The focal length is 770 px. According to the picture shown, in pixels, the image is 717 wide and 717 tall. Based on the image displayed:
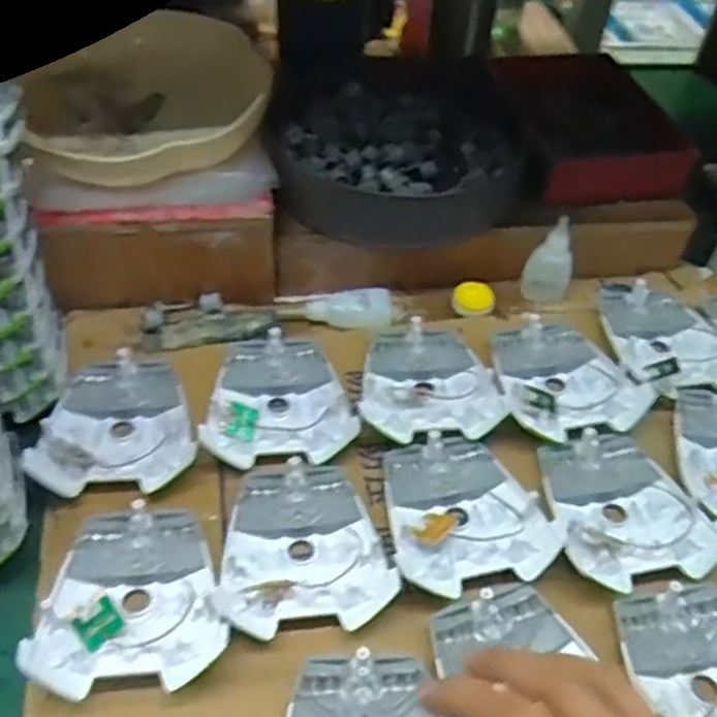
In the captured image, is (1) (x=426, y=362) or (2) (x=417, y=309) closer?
(1) (x=426, y=362)

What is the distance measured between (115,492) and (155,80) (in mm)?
336

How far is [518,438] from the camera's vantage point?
1.715ft

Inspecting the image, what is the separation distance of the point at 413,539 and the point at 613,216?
340 millimetres

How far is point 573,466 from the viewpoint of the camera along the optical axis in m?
0.516

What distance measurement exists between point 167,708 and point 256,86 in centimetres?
42.3

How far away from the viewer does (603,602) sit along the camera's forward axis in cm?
44.5

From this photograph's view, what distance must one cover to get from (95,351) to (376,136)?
0.925 feet

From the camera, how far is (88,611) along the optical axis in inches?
16.69

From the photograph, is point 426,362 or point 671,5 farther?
point 671,5

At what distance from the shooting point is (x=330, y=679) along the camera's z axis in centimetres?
41.4

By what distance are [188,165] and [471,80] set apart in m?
0.271

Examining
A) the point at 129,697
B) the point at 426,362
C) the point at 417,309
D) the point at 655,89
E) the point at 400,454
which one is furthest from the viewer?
the point at 655,89

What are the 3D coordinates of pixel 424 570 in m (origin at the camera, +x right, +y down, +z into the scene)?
(0.038, 0.123, 0.446)

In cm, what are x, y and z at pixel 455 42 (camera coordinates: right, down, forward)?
(8.9, -29.1, 70.8)

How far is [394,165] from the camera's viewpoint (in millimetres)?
616

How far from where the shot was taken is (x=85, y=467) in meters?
0.484

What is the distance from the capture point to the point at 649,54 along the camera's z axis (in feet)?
3.132

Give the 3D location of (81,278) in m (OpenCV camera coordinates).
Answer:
(-0.209, -0.060, 0.579)

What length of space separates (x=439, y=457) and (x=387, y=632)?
0.399 ft

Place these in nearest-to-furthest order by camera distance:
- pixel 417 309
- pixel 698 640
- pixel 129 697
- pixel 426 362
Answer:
pixel 129 697 → pixel 698 640 → pixel 426 362 → pixel 417 309

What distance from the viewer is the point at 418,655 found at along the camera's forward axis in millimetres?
419

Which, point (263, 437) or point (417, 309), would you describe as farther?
point (417, 309)
